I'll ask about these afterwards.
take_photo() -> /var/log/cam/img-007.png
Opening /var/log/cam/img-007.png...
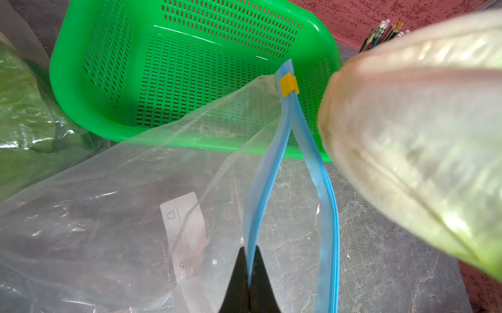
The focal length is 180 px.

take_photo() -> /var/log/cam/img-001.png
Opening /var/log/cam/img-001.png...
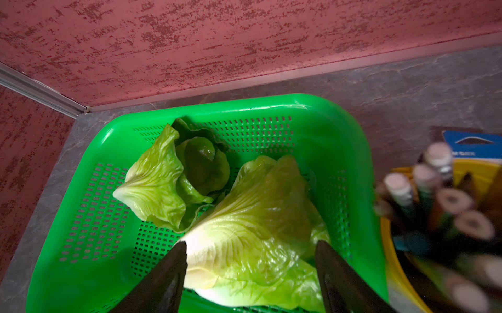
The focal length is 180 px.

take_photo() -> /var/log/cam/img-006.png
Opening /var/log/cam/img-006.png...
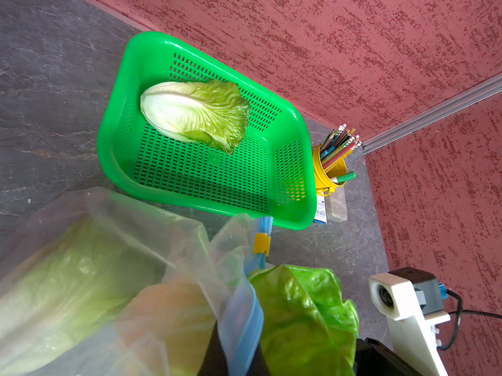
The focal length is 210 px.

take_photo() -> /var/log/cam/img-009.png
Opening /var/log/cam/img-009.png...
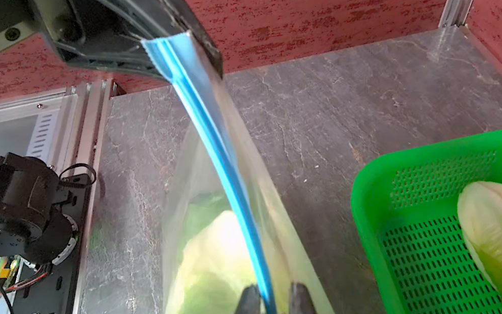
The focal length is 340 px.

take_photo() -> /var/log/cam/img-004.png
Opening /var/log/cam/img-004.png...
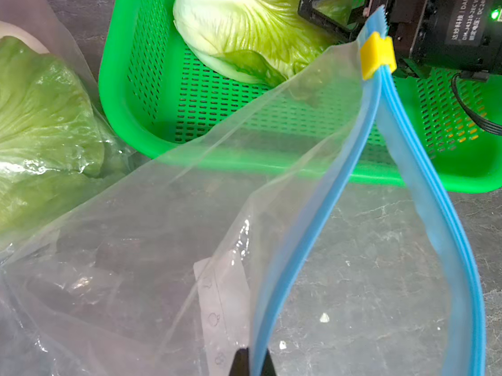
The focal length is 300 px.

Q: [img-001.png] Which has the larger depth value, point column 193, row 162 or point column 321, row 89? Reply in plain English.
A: That's point column 321, row 89.
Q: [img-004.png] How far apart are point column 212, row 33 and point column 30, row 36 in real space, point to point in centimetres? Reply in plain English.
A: About 15.1 centimeters, straight-line.
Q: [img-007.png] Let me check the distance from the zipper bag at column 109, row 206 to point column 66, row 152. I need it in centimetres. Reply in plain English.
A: roughly 8.5 centimeters
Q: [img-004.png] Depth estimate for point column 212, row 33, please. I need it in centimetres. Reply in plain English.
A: Roughly 29.8 centimeters from the viewpoint.
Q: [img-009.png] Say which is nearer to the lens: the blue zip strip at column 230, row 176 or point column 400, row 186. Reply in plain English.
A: The blue zip strip at column 230, row 176 is closer.
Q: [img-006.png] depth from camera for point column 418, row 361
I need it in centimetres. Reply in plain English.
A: It's roughly 20.3 centimeters from the lens.
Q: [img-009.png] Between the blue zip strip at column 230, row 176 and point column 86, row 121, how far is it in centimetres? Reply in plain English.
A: Estimated: 61.6 centimeters.
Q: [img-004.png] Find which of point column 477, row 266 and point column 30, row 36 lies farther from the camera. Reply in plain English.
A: It's point column 477, row 266.
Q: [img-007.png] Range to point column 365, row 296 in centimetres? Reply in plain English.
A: 33.1 centimeters from the camera.
